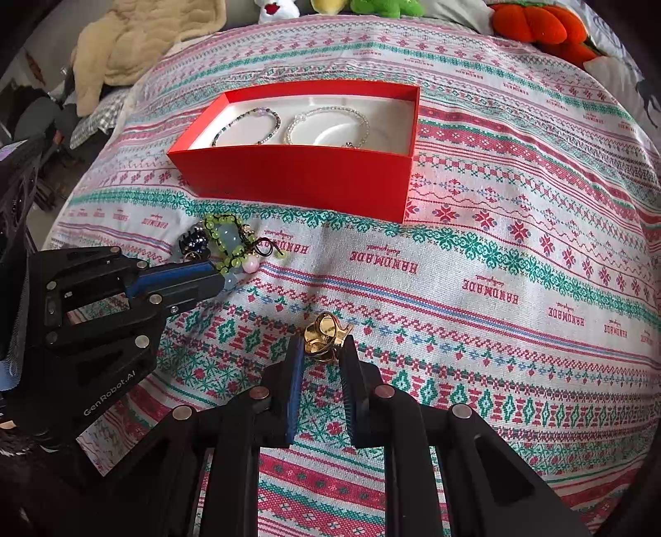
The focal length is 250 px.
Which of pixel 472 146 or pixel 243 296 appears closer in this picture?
pixel 243 296

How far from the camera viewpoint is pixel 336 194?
15.4 centimetres

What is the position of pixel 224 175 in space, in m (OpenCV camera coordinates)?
(-0.073, -0.077, 0.167)

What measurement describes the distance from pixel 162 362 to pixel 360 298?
0.462 ft

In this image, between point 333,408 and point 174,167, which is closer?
point 333,408

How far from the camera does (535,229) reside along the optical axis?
0.133 metres

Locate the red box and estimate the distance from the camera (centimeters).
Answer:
(297,177), 15.0 centimeters

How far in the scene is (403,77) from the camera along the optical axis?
0.706 ft

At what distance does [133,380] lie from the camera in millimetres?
81

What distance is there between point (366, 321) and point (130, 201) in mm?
270

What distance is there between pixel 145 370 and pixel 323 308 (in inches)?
4.04

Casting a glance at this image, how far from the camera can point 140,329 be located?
9.5 centimetres

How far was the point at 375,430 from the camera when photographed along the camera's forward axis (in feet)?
0.209

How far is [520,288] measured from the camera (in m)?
0.126

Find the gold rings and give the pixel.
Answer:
[324, 337]

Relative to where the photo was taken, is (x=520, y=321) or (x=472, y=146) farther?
(x=472, y=146)

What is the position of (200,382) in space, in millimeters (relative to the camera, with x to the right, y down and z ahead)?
(-75, 64, 134)

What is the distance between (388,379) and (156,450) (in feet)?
0.358

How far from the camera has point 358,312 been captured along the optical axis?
5.69 inches
